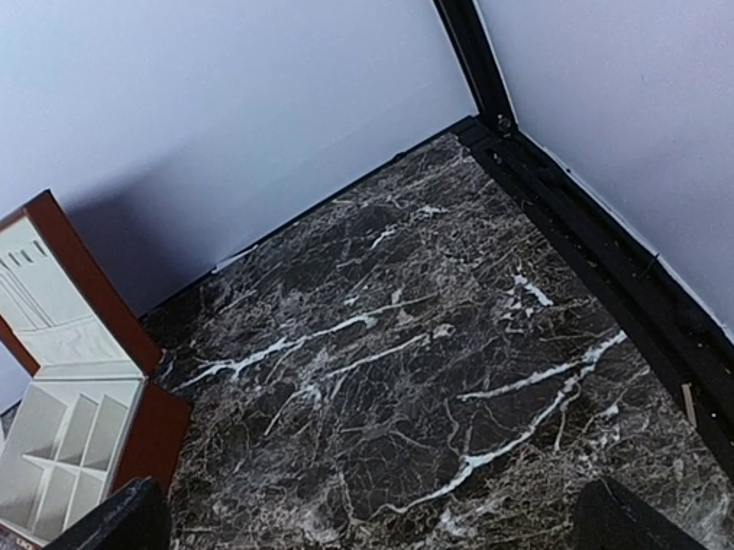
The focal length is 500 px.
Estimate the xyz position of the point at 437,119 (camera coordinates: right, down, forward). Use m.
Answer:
(0.078, -0.171, 0.525)

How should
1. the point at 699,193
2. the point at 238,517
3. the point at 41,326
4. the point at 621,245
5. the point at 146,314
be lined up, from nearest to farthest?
1. the point at 699,193
2. the point at 238,517
3. the point at 621,245
4. the point at 41,326
5. the point at 146,314

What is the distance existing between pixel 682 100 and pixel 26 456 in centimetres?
66.4

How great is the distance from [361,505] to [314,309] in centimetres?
18.3

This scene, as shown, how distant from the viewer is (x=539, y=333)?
32.0 centimetres

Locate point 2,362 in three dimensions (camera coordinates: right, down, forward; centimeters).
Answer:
(-51.0, 12.6, 55.8)

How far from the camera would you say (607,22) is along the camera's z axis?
0.820 ft

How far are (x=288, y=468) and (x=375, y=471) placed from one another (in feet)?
0.232

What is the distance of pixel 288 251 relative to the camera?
0.497 meters

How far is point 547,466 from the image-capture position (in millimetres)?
263

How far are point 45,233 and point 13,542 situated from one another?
0.396 m

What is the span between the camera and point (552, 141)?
0.456 meters

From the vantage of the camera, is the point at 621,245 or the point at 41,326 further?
the point at 41,326

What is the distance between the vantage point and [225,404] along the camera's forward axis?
0.409m

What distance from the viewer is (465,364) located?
333mm

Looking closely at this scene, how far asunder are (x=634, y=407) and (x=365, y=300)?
0.228 m

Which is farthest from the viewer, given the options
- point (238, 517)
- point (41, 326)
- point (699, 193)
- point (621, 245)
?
point (41, 326)

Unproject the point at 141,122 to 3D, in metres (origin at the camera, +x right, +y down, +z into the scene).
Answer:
(-0.221, -0.148, 0.435)

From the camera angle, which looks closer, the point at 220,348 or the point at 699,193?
the point at 699,193

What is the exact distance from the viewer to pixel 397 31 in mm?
449

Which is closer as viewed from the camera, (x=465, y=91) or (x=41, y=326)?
(x=41, y=326)

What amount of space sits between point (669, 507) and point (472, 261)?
0.764 feet

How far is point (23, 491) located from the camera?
0.428 meters
